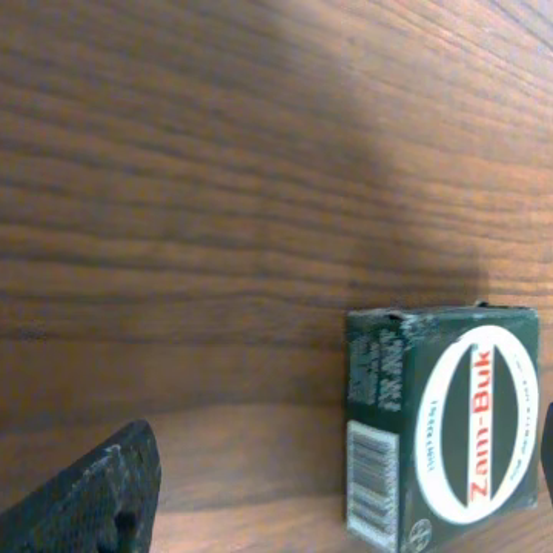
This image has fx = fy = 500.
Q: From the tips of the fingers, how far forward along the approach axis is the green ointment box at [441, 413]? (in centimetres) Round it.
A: 3
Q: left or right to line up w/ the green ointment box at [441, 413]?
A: right
